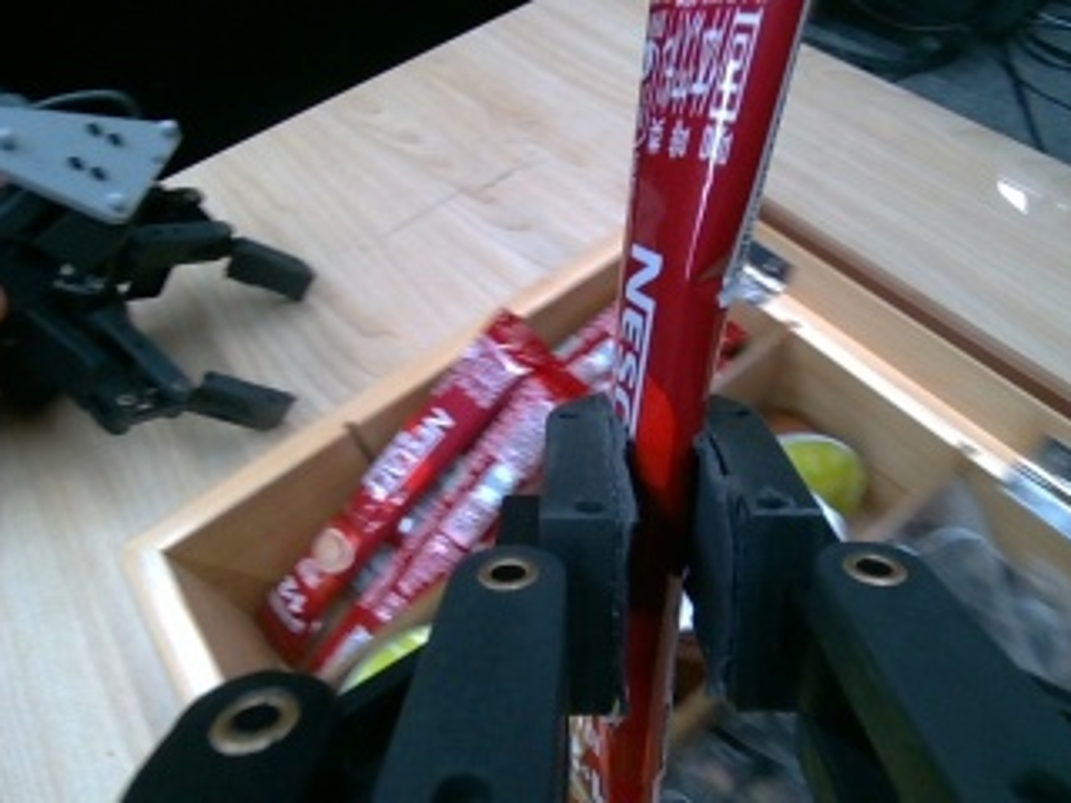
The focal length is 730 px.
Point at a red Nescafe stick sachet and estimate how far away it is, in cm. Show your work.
Position in the image: (507, 352)
Edges: (272, 641), (529, 328)
Apparent size = √((529 - 272)² + (641 - 328)²) = 405 px
True size ≈ 14.3 cm
Depth = focal length · true size / apparent size = 730 · 14.3 / 405 = 25.8 cm
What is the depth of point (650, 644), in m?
0.093
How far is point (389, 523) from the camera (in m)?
0.246
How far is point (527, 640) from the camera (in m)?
0.060
